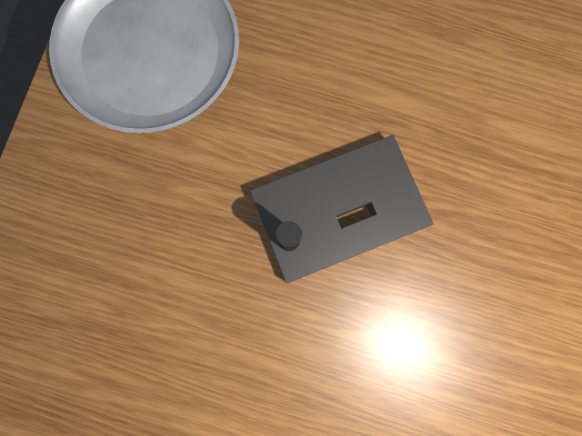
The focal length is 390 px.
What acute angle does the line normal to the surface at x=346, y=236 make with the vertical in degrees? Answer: around 0 degrees
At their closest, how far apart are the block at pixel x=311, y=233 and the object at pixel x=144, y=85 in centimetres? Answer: around 9 cm
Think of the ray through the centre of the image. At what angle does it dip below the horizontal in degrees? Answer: around 82 degrees
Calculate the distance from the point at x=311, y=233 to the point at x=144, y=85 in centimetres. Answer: around 23 cm
